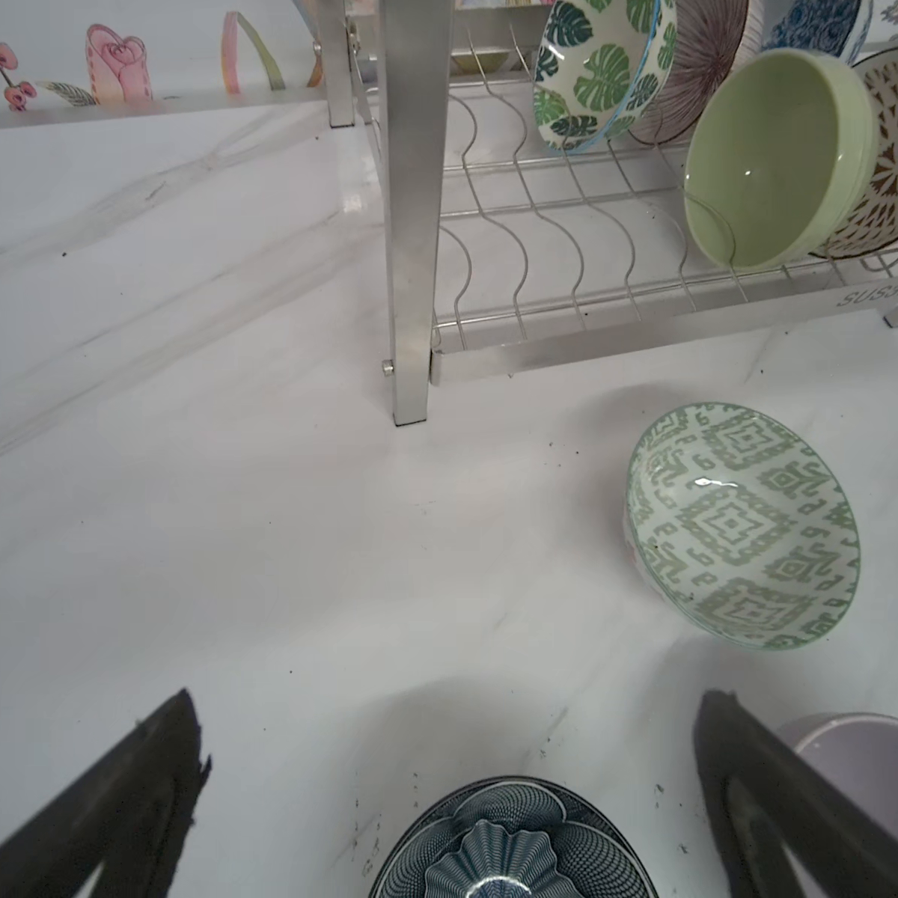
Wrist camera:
> In photo terms, if a rope tied to the green bowl at pixel (x=783, y=141) is pulled rightwards, does the green bowl at pixel (x=783, y=141) move toward the centre or away from the centre?
away from the centre
> Would the horizontal pixel coordinate of the centre be smaller than that of the green bowl at pixel (x=783, y=141)?
yes
